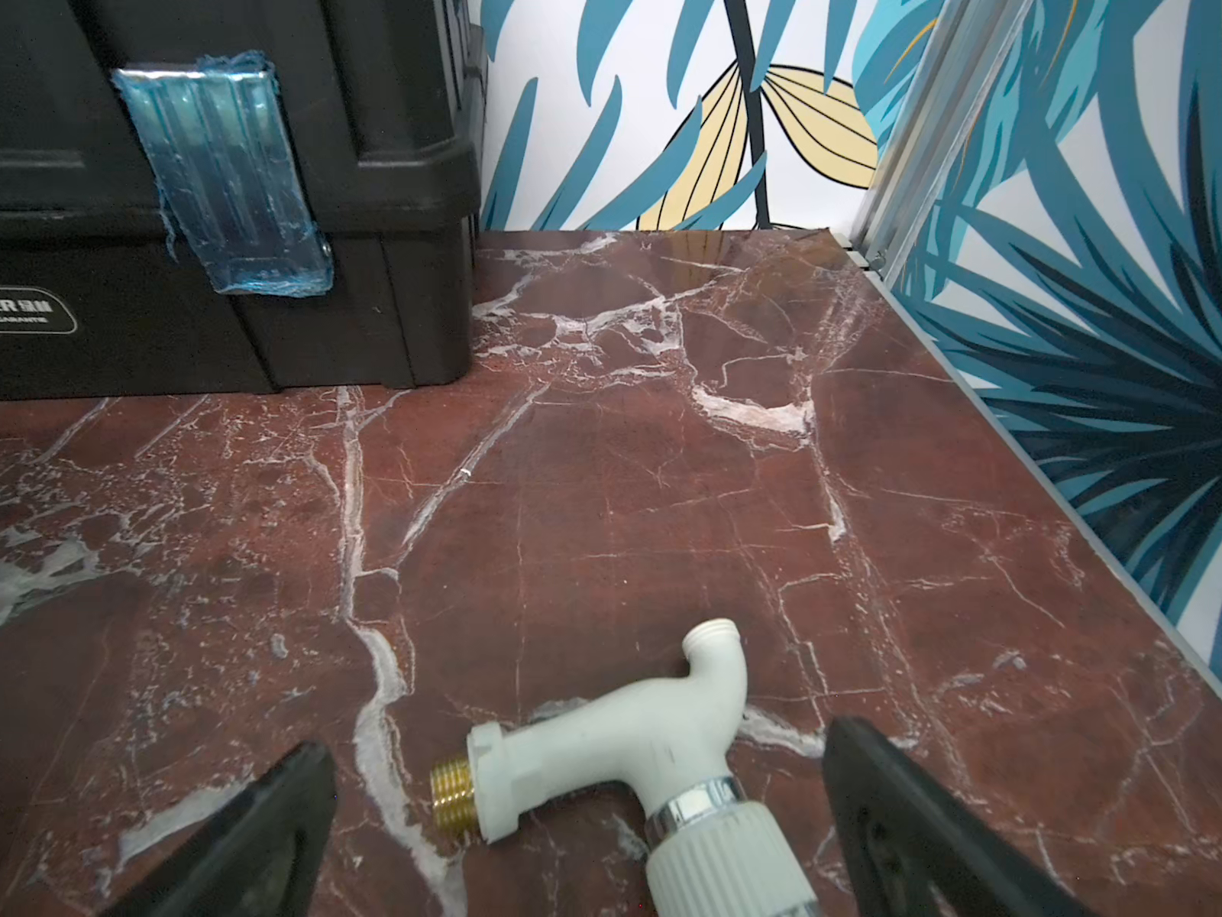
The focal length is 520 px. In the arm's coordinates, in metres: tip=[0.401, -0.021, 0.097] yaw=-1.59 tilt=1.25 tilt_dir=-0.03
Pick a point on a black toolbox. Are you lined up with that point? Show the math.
Black toolbox: at (27, 291)
Spot straight below the gripper: (568, 842)
Offset right in the image ≈ -0.226 m
Offset up in the image ≈ 0.158 m
Image right, in the arm's axes = (cos(yaw), sin(yaw)) = (cos(-1.59), sin(-1.59)) = (-0.019, -1.000)
Image up, in the arm's axes = (-sin(yaw), cos(yaw)) = (1.000, -0.019)
Move = offset right × image right + offset up × image up = -0.226 × (-0.019, -1.000) + 0.158 × (1.000, -0.019) = (0.162, 0.223) m
New position = tip + move = (0.401, -0.021) + (0.162, 0.223) = (0.563, 0.202) m
Distance to move = √(0.162² + 0.223²) = 0.276 m
Lined up (within 0.02 m)? 0.276 ≥ 0.02, so no
